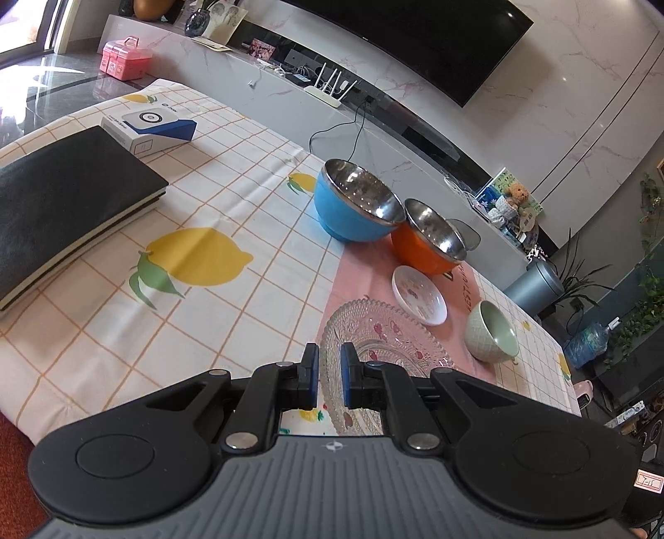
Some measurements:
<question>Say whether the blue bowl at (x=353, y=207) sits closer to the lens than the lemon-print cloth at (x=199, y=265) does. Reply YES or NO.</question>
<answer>NO</answer>
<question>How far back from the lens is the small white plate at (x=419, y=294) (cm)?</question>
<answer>42.0 cm</answer>
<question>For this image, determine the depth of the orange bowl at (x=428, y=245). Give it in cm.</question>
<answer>39.4 cm</answer>
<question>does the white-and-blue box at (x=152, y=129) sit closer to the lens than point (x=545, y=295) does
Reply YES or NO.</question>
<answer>YES</answer>
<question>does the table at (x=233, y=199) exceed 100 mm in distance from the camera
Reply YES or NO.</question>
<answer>YES</answer>
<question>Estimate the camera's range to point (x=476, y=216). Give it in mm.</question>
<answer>1489 mm</answer>
